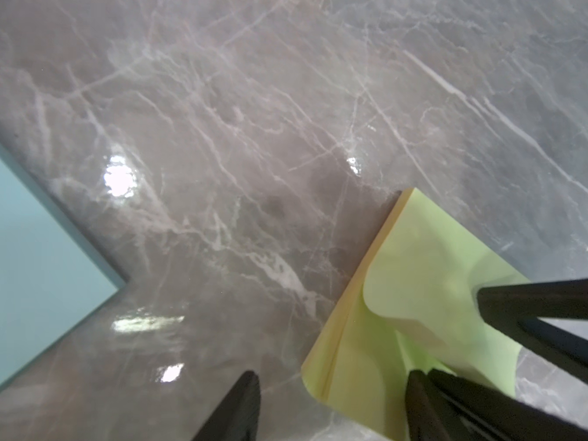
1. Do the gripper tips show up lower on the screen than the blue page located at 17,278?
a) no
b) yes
b)
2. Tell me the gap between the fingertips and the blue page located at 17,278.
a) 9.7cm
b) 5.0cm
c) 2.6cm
a)
